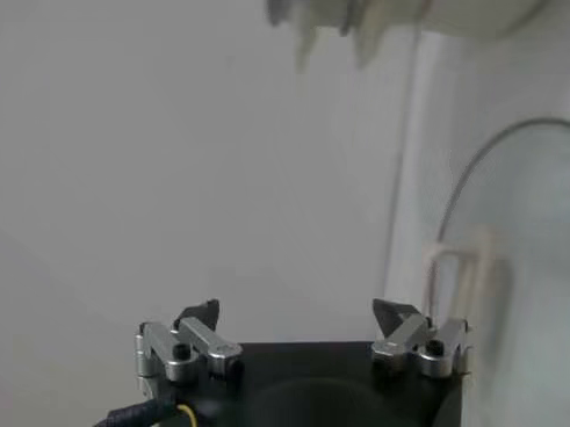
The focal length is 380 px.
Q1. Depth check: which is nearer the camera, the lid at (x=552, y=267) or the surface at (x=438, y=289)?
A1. the lid at (x=552, y=267)

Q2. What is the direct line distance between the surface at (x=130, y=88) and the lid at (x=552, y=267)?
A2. roughly 66.0 cm

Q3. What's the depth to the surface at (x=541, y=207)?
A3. roughly 27.7 cm

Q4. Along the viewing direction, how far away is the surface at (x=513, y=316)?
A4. roughly 29.4 cm

